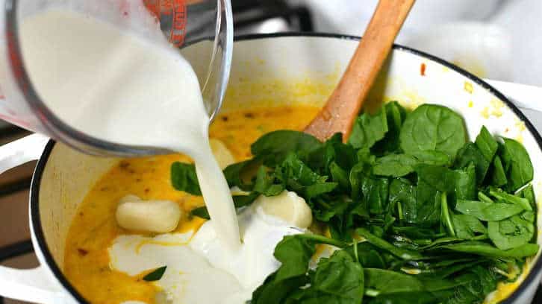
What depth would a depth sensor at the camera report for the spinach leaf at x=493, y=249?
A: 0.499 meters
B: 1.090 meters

A

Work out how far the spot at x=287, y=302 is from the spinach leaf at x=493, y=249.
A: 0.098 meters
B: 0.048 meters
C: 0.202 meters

A

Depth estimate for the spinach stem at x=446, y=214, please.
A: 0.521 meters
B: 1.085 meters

A

